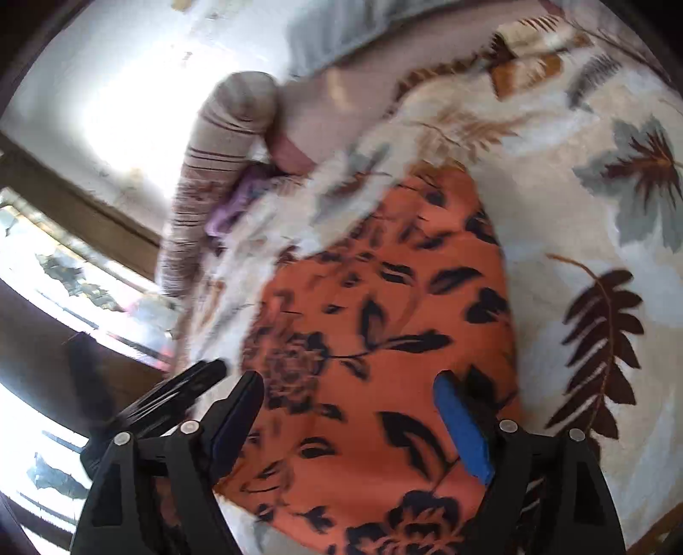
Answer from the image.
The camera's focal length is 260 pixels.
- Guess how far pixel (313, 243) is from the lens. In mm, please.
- Approximately 342 mm.
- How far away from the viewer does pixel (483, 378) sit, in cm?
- 10.6 cm, roughly.
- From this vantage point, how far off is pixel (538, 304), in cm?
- Depth: 13.1 cm.
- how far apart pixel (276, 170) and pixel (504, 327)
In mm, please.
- About 590 mm.
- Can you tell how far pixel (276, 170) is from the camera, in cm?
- Roughly 54.7 cm from the viewpoint.
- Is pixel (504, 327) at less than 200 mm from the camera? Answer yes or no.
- Yes.
